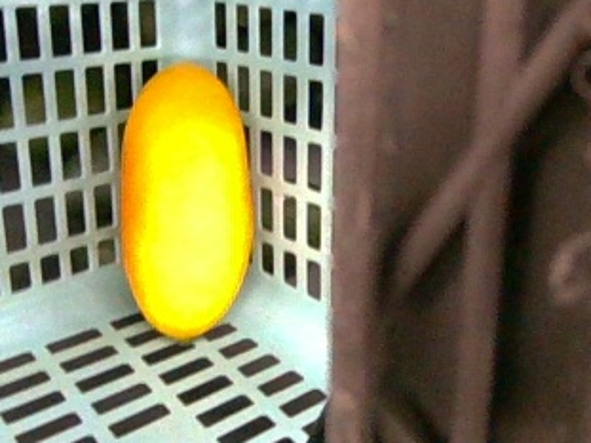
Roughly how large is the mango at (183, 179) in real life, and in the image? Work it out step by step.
True size ≈ 11.2 cm
Edge pixels: (176, 64), (194, 337)
Apparent size = √((194 - 176)² + (337 - 64)²) = 274 px
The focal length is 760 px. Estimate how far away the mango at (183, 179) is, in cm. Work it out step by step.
Depth = focal length × true size / apparent size = 760 × 11.2 / 274 = 31.1 cm
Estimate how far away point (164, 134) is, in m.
0.296
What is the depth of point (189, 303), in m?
0.307
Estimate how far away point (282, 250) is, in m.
0.315
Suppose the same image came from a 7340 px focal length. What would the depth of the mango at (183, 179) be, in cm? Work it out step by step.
Depth = focal length × true size / apparent size = 7340 × 11.2 / 274 = 300.0 cm
